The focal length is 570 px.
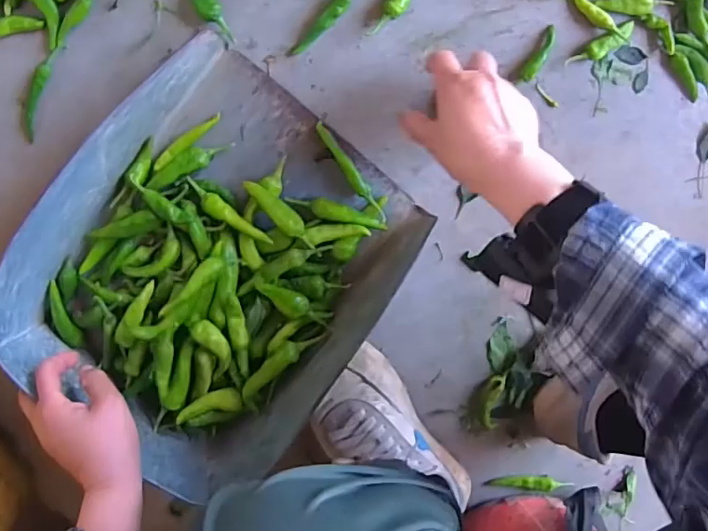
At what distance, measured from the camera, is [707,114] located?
1.708ft

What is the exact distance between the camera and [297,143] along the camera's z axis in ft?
1.614

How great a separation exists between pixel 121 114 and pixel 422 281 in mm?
312

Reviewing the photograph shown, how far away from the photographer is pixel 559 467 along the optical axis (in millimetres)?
601

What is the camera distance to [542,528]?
0.542m

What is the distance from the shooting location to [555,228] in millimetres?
325

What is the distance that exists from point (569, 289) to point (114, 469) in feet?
1.085

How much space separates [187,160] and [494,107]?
0.254 m

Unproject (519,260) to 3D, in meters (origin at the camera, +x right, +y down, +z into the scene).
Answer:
(0.110, -0.004, 0.371)

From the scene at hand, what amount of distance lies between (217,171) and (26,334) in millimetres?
228

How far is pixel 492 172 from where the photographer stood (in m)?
0.359

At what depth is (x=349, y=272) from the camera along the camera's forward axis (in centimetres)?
53.6

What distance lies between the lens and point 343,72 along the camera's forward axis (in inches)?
19.03

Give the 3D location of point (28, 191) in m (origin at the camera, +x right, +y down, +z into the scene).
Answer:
(-0.316, -0.076, 0.484)

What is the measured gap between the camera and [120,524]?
1.154 feet

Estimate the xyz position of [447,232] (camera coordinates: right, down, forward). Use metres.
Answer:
(0.086, -0.031, 0.528)

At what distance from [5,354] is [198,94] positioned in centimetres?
27.2

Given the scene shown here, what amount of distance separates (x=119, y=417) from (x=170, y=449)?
10.7 cm
